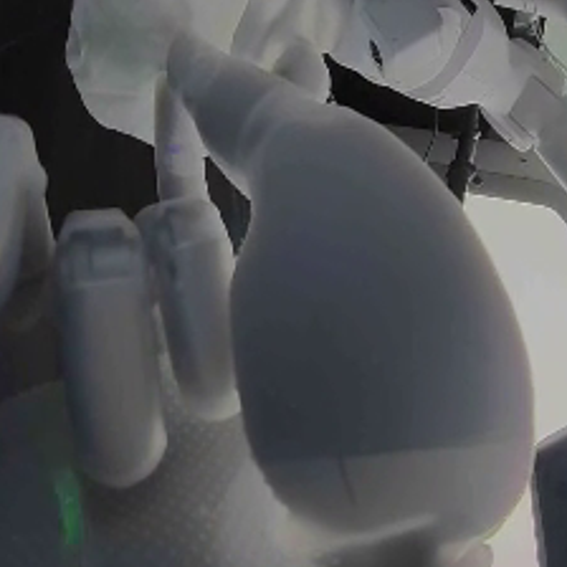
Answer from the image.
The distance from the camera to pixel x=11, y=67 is 423 mm.
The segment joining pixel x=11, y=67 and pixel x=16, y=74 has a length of 17 mm.
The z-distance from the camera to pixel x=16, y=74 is 439 mm.
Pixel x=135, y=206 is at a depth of 943 mm.
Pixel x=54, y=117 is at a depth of 561 mm.
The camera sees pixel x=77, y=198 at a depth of 689 mm.
